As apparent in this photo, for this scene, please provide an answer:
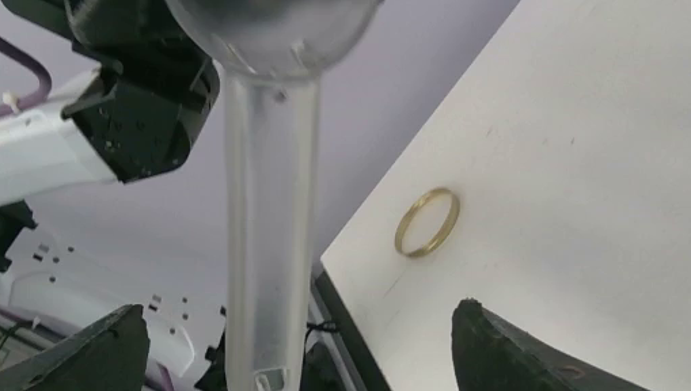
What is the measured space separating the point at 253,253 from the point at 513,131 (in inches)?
20.00

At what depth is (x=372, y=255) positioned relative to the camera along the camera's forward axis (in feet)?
2.354

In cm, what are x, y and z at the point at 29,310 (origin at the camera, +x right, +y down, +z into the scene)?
(-27.2, 9.8, 47.9)

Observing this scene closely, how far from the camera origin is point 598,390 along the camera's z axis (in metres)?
0.089

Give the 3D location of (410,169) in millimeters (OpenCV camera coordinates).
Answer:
(83, -33, 772)

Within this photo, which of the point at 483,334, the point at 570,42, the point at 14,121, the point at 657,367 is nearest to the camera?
the point at 483,334

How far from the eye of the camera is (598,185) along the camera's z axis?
48.1 cm

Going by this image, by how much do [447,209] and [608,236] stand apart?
0.715 feet

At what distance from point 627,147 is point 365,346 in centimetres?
30.8

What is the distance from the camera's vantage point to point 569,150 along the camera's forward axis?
53.7cm

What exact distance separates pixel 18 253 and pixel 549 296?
0.429 metres

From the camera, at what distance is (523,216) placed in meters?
0.533

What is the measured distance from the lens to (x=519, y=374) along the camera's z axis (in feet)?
0.330

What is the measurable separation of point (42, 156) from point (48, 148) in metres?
0.010

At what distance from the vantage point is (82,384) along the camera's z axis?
9.9cm

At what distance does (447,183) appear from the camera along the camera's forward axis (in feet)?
2.204

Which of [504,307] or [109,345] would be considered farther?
[504,307]

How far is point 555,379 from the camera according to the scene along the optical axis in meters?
0.093

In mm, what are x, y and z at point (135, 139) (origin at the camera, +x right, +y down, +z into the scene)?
(-127, -34, 348)

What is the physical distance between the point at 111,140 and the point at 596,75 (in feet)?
1.455

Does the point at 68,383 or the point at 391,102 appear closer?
the point at 68,383

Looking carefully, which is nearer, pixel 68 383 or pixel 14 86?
pixel 68 383

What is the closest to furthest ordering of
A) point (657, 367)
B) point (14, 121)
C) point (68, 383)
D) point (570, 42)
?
point (68, 383), point (657, 367), point (14, 121), point (570, 42)
